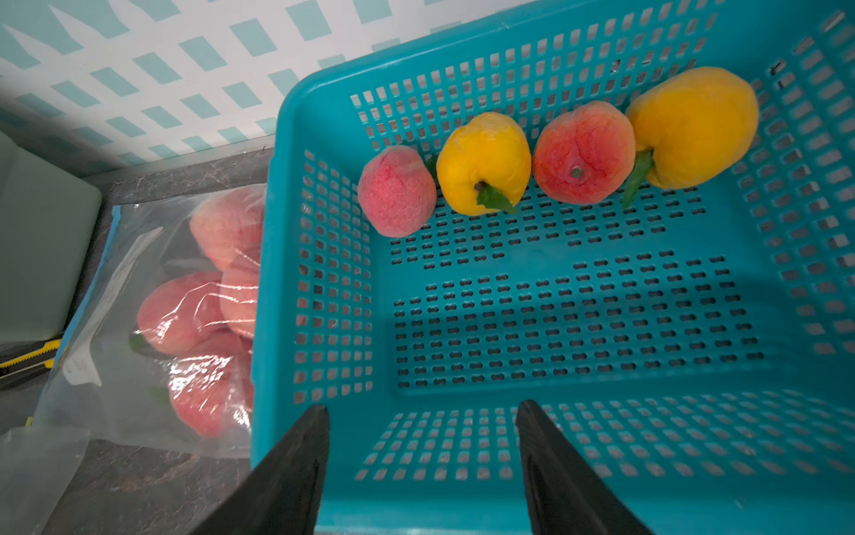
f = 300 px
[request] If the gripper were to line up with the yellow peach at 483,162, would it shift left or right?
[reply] Right
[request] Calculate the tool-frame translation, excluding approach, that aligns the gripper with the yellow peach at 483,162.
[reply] 0.043 m to the right, then 0.049 m up
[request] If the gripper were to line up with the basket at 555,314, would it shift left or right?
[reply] Right
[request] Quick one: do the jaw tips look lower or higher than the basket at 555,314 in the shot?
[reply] Lower
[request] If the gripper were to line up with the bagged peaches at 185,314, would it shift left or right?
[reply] Left
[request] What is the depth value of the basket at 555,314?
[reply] About 0.235 m
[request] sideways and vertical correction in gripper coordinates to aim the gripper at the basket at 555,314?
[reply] 0.104 m to the right, then 0.054 m down
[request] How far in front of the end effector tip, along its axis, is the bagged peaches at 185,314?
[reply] About 0.146 m
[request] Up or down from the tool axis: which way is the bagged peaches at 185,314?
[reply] Down
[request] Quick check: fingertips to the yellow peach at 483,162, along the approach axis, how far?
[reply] About 0.161 m
